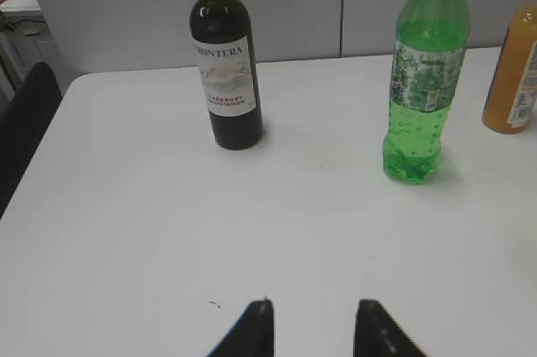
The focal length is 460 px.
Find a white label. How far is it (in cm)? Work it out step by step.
Position in the image: (225, 66)
Edge pixels: (221, 43), (231, 116)
Size in the image = √((231 - 221)² + (116 - 43)²) = 74 px
True size ≈ 8.2 cm
Distance = focal length × true size / size in the image = 460 × 8.2 / 74 = 51.0 cm
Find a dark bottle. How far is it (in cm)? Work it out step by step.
Position in the image: (221, 28)
Edge pixels: (202, 77), (255, 70)
Size in the image = √((255 - 202)² + (77 - 70)²) = 53 px
True size ≈ 5.6 cm
Distance = focal length × true size / size in the image = 460 × 5.6 / 53 = 48.6 cm
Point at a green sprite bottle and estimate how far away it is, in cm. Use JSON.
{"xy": [432, 27], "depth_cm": 37.9}
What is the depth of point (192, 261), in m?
0.440
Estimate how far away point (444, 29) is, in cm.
37.7
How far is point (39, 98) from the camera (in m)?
0.678
